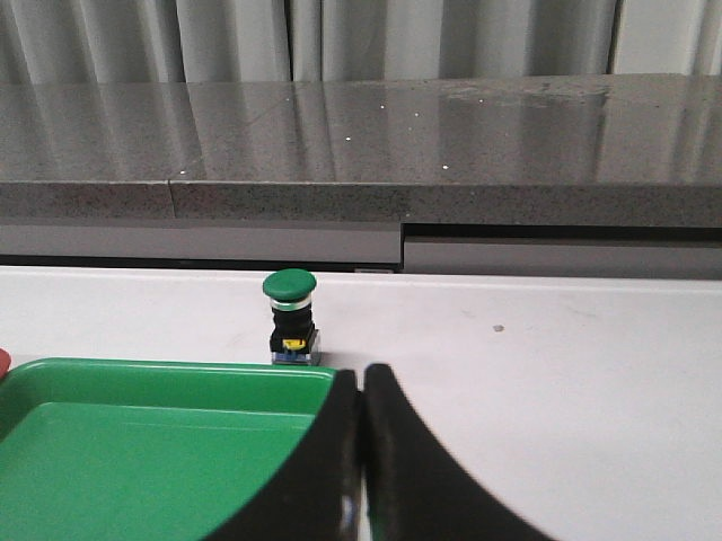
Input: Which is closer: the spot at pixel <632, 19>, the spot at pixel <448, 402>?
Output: the spot at pixel <448, 402>
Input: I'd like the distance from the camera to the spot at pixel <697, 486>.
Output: ~318 millimetres
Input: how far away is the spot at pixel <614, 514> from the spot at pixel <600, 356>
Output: ~148 millimetres
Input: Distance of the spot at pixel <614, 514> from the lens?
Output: ~303 millimetres
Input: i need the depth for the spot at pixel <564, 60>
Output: ~1068 millimetres
